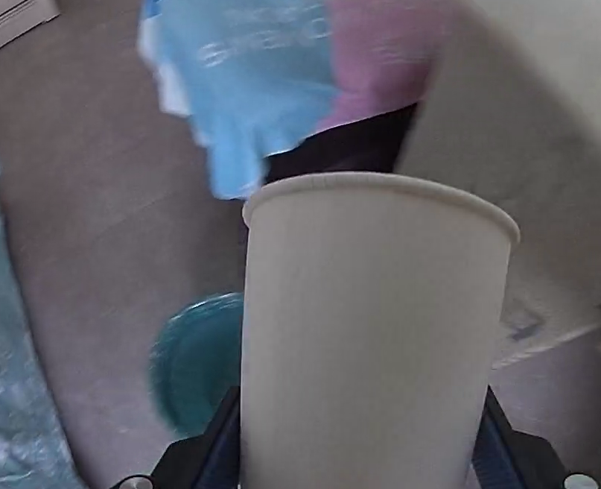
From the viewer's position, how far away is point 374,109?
0.694 meters

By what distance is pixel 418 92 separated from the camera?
70.7cm

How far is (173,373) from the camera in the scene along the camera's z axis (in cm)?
68.3

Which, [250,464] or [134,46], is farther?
[134,46]

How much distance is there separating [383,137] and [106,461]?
848 millimetres

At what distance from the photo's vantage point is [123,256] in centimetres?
97.6

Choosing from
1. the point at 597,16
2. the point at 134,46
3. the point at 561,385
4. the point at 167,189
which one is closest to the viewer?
the point at 597,16

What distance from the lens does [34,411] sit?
2.174 ft

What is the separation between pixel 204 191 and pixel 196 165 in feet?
0.254

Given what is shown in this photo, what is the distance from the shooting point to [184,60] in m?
0.655

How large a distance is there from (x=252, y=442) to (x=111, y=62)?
1395 mm

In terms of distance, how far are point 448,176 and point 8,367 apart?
0.756m

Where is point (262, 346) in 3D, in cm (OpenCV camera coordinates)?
(-0.8, 2.1, 9.6)

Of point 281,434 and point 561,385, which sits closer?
point 281,434

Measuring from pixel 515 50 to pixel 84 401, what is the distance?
3.132 feet

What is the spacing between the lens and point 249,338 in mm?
101

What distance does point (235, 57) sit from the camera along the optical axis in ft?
2.055

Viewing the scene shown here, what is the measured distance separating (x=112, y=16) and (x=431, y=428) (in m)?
1.629

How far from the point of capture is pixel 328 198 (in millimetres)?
90

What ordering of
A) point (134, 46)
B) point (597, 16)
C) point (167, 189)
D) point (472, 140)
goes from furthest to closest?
1. point (134, 46)
2. point (167, 189)
3. point (472, 140)
4. point (597, 16)

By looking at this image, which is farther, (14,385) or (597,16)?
(14,385)

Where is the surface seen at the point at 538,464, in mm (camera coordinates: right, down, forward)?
(47, 44, 75)

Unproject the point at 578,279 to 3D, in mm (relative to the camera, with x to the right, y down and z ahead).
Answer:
(266, 28, 382)
